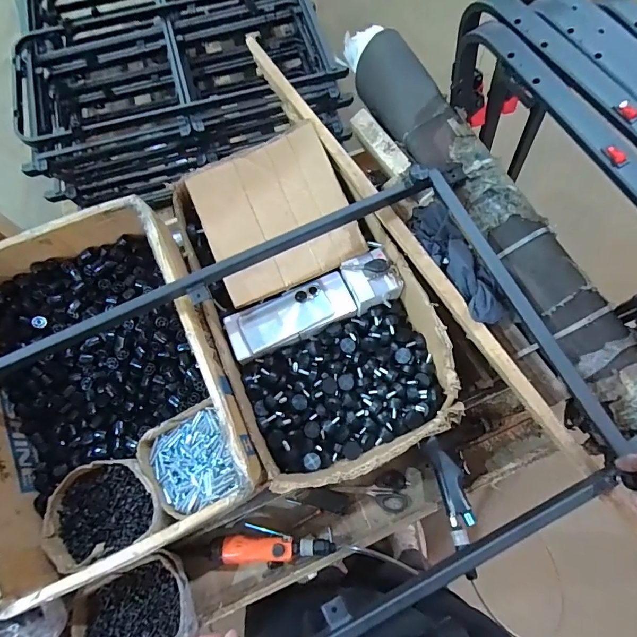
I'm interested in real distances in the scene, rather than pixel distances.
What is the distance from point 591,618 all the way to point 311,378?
1.649m

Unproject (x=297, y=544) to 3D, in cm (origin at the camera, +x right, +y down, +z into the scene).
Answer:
(-3.4, 37.1, 65.3)

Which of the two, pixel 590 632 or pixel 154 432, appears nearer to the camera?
pixel 154 432

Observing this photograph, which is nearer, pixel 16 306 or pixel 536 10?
pixel 536 10

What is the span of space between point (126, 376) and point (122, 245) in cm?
23.7

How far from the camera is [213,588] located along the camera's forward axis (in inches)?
26.54

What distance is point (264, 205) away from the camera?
2.350 ft

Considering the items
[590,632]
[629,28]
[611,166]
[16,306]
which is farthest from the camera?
[590,632]

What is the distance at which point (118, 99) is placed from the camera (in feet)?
5.448

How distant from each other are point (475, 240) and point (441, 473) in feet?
1.286

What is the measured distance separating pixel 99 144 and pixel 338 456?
1.463 m

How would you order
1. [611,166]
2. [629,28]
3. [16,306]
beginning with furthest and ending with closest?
[16,306] → [629,28] → [611,166]

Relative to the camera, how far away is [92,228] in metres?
0.690

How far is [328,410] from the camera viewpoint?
0.668 metres

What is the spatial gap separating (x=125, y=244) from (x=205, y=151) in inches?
31.75

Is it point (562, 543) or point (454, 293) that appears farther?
point (562, 543)

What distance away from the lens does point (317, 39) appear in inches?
56.55

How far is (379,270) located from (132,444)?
499mm

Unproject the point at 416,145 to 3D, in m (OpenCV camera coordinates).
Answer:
(0.170, -0.299, 0.686)

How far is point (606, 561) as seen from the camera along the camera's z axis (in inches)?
59.22

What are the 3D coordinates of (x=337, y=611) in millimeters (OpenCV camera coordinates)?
(22, 339, 461)

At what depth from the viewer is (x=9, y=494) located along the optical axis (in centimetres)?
56.6

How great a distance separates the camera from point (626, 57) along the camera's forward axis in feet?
1.595
